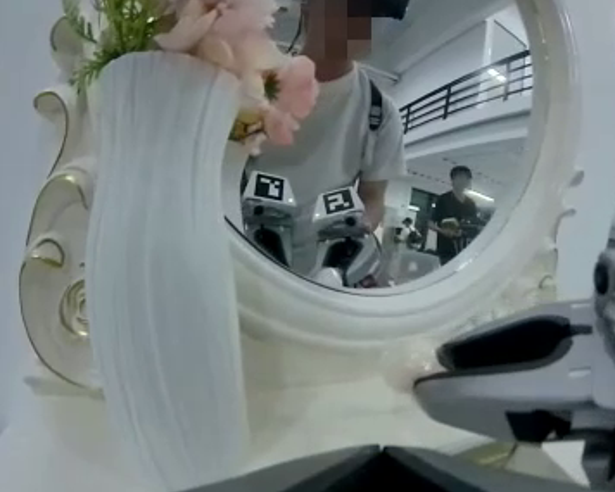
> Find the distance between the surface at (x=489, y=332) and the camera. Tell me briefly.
From where the picture was taken, the surface at (x=489, y=332) is about 0.138 m away.
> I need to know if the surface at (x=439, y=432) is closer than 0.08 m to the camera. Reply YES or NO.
NO.
